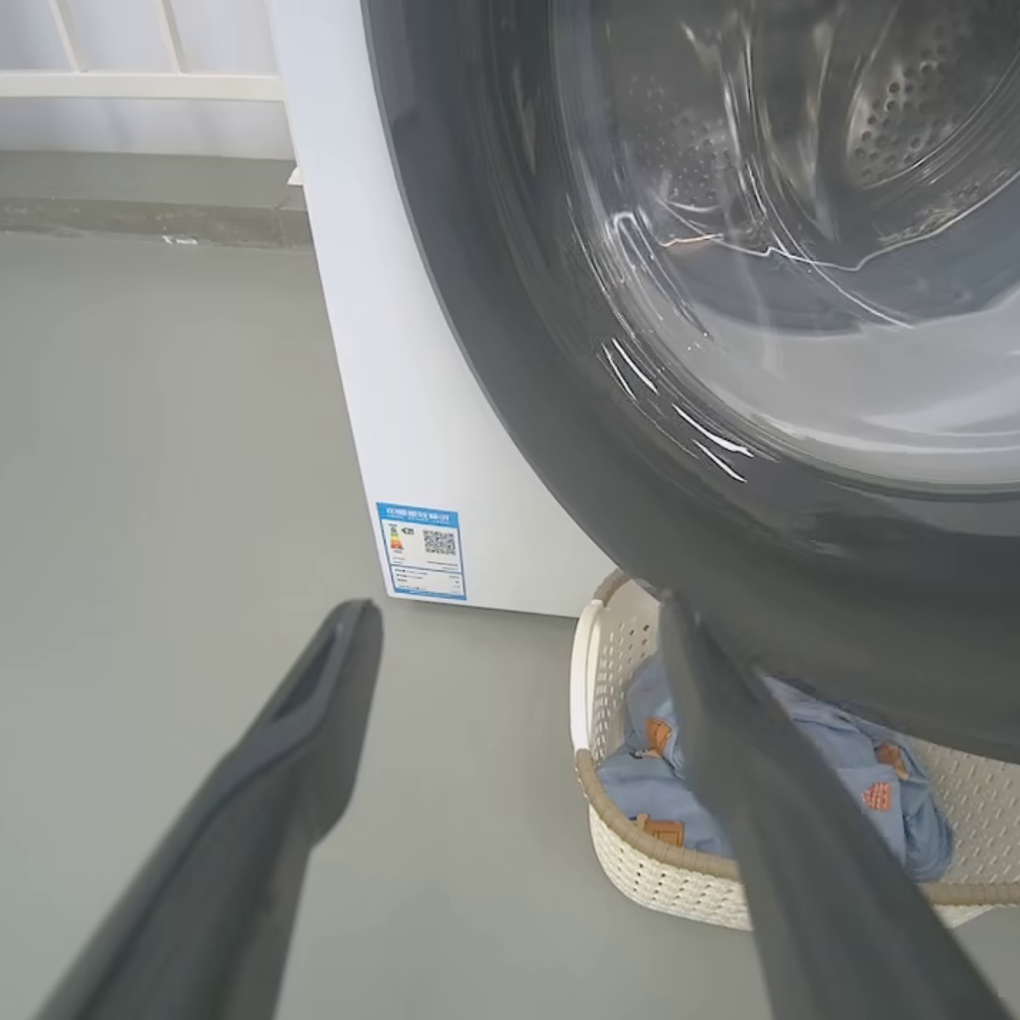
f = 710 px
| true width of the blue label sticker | 0.063 metres. |
